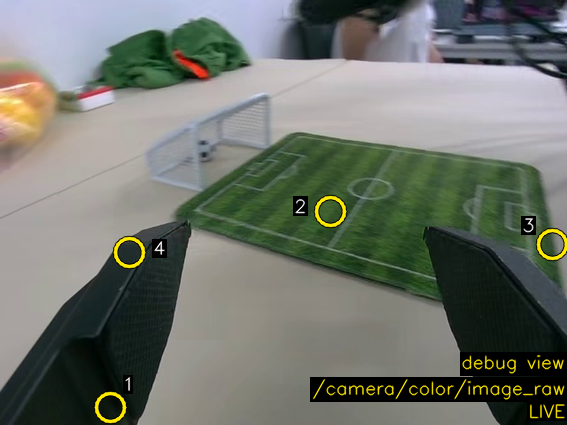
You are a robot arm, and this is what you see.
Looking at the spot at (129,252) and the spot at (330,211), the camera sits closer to the spot at (129,252).
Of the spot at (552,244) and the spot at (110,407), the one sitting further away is the spot at (552,244).
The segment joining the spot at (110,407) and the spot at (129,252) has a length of 1 inch.
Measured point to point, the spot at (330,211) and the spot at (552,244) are 5 inches apart.
